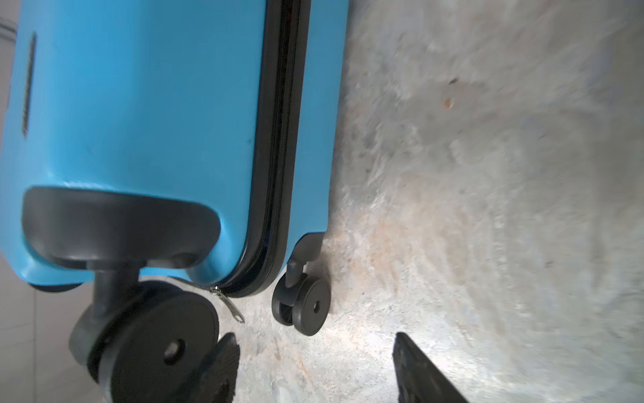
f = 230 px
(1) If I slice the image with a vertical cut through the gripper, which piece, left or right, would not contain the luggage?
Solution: right
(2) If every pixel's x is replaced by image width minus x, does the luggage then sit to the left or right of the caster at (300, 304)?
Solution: right
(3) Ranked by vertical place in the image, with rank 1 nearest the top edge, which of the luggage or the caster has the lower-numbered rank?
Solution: the luggage
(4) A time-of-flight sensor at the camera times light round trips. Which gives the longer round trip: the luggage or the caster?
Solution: the caster
